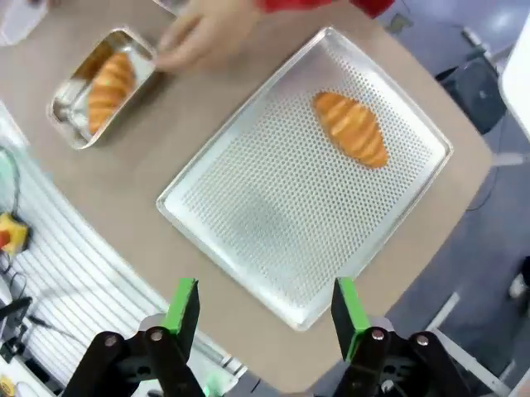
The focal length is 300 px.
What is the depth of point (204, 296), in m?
0.45
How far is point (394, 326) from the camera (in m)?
1.38
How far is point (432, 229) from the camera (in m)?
0.47
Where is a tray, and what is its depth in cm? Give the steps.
Location: (273, 207)
Edges: (237, 110), (383, 242)
Apparent span = √((383 - 237)² + (242 - 110)²) = 197 px
Physical span ≈ 31.0 cm
Depth = focal length × physical span / apparent span = 300 × 31.0 / 197 = 47.2 cm
